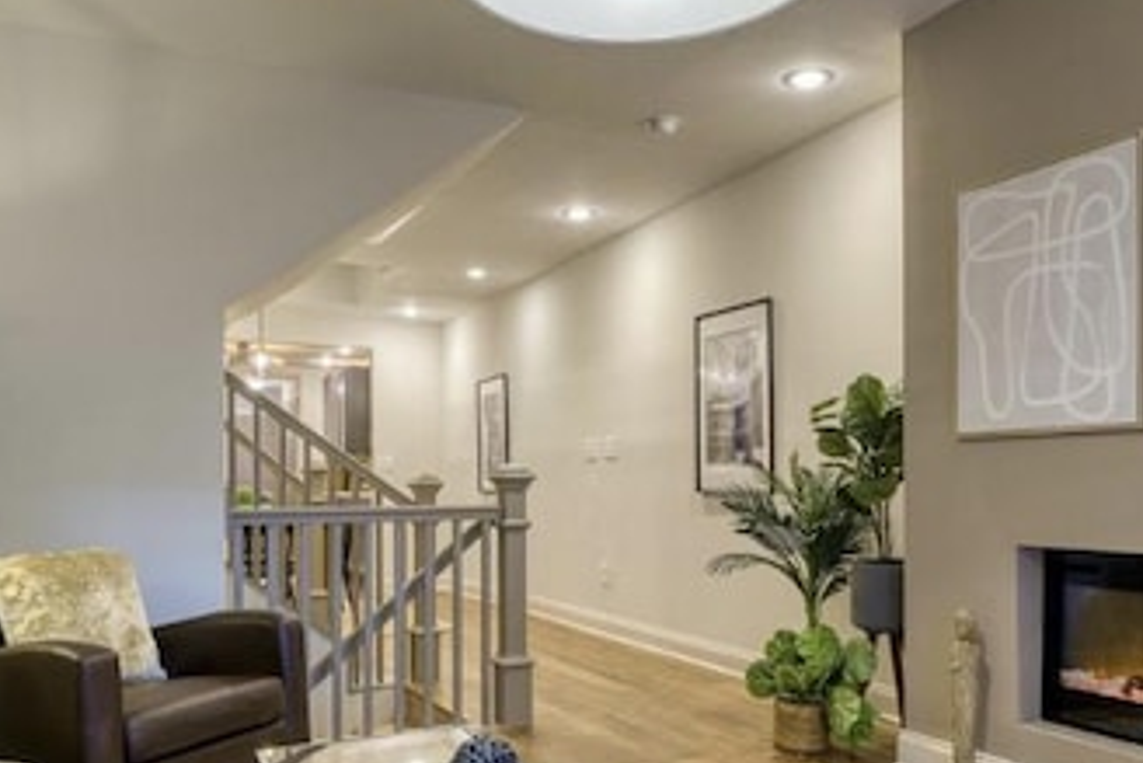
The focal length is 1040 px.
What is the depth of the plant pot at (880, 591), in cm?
342.2
